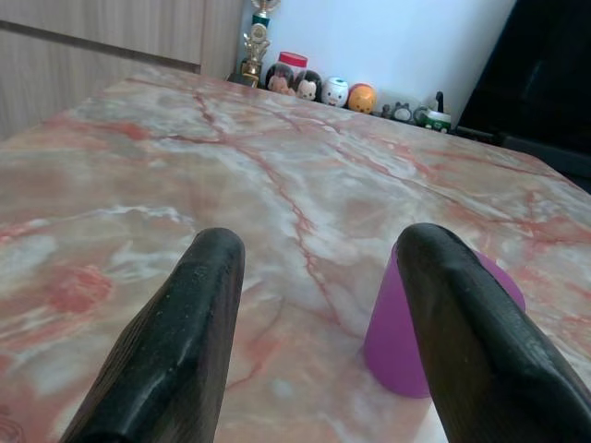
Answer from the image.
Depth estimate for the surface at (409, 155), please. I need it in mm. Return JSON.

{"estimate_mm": 644}

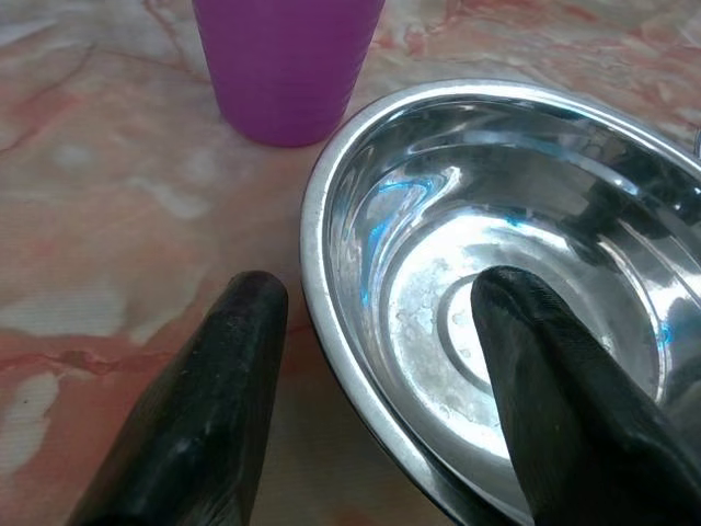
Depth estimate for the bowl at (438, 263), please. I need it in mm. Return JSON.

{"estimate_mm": 159}

